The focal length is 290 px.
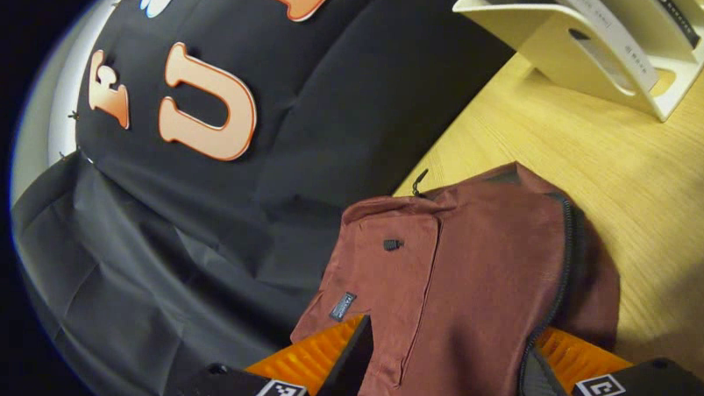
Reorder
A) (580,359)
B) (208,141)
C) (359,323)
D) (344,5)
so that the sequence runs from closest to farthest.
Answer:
(580,359) < (359,323) < (344,5) < (208,141)

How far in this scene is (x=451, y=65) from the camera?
395 mm

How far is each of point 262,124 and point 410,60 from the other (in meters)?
0.290

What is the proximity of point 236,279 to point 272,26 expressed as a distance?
637mm

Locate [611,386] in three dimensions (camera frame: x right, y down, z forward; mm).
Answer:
(74, 69, 38)

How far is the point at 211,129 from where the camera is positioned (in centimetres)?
50.3

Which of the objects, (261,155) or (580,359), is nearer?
(580,359)

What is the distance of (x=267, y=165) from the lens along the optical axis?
0.557 meters

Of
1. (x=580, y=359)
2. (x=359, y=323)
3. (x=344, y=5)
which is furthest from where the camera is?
(x=344, y=5)

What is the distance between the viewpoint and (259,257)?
64.9 centimetres

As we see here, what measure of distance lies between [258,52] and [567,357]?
539mm

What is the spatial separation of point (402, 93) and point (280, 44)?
9.16 inches

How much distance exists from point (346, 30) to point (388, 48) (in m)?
0.077

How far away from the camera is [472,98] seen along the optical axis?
435mm

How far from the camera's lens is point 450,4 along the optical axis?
31.9 centimetres

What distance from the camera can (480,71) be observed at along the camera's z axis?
0.398m

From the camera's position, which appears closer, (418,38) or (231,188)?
(418,38)

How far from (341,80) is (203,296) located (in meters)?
0.648

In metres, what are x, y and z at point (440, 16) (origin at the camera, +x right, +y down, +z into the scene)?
(0.111, -0.326, 0.336)

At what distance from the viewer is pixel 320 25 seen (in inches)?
14.21

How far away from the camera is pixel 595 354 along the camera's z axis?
63 mm

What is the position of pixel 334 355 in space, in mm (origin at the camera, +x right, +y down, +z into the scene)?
(-12, 76, 104)

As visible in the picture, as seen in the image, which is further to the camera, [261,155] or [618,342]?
[261,155]
